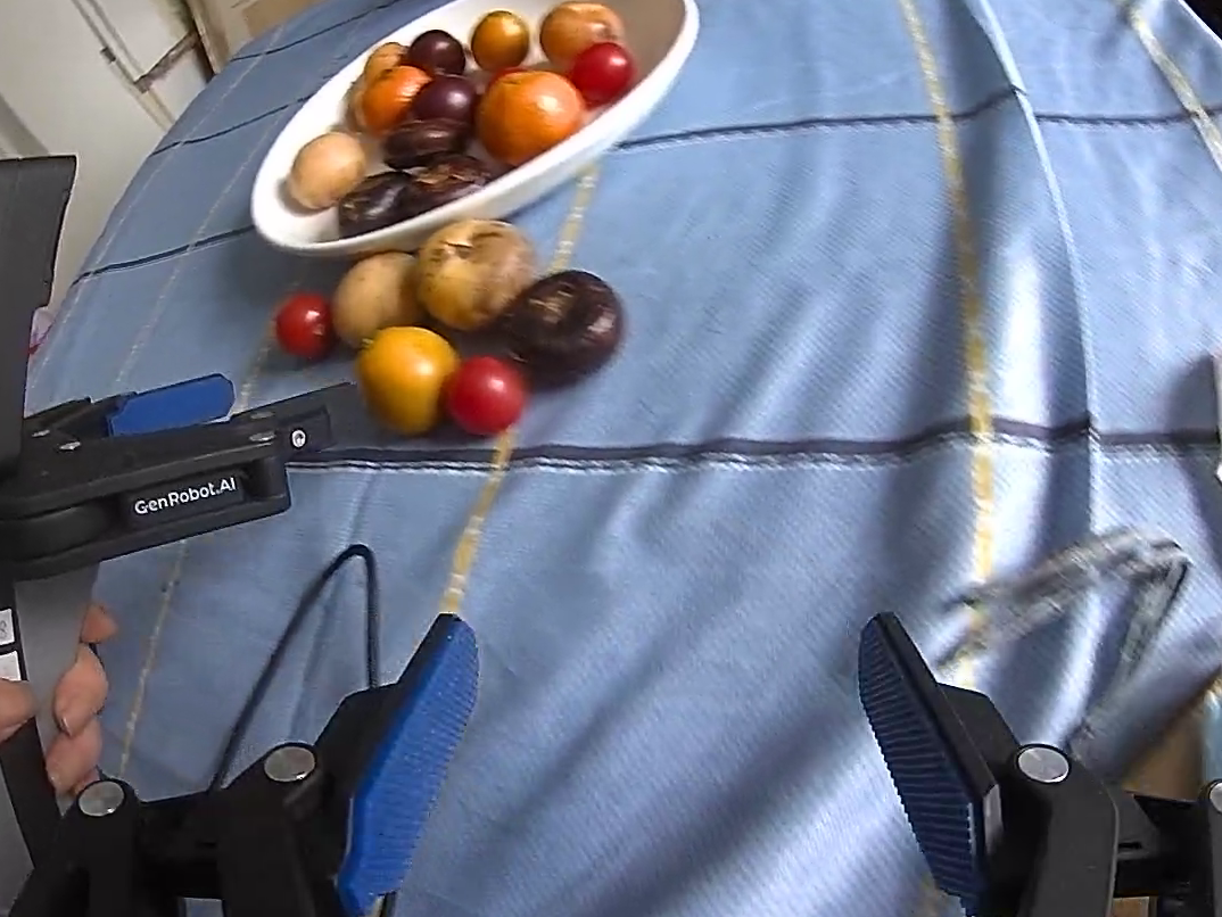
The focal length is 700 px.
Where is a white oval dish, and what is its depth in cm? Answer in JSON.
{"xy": [657, 11], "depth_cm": 32.3}
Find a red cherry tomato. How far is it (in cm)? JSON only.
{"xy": [486, 396], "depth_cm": 22.2}
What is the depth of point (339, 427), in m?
0.210
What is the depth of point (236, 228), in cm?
38.1
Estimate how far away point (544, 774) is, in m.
0.176
